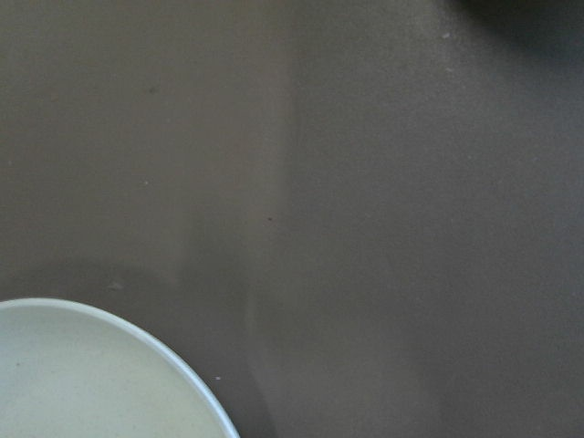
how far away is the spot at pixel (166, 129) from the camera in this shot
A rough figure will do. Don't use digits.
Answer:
Twenty centimetres.
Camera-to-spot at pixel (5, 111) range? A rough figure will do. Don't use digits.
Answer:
Twenty-two centimetres.
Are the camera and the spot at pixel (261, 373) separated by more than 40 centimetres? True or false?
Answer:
False.
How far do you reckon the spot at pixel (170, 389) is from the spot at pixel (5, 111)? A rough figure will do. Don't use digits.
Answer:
Sixteen centimetres.
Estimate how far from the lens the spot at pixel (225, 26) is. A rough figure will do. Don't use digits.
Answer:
Nineteen centimetres.
